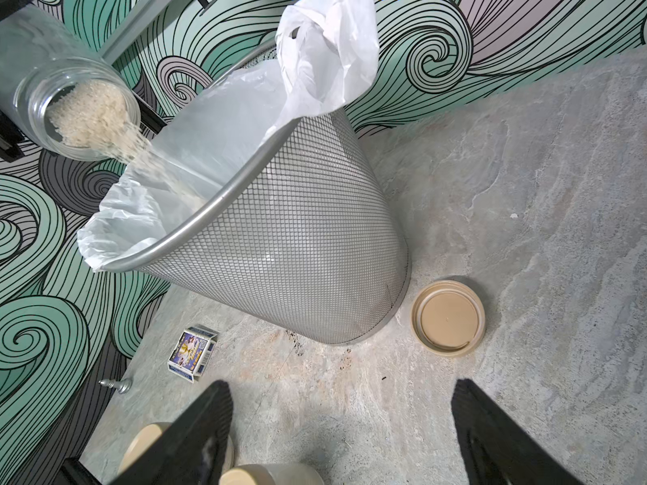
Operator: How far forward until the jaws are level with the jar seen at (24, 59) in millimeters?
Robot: Close to 168 millimeters.
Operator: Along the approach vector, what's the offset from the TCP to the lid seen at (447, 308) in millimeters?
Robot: Around 203 millimeters to go.
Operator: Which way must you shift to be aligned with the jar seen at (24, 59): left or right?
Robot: Left for the jar seen at (24, 59).
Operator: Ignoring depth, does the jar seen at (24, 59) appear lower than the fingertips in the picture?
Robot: No.
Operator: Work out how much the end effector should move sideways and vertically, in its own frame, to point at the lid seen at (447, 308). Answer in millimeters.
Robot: Move 133 millimeters to the right and 133 millimeters down.
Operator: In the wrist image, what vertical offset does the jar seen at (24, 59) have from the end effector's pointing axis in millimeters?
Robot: Roughly 109 millimeters up.
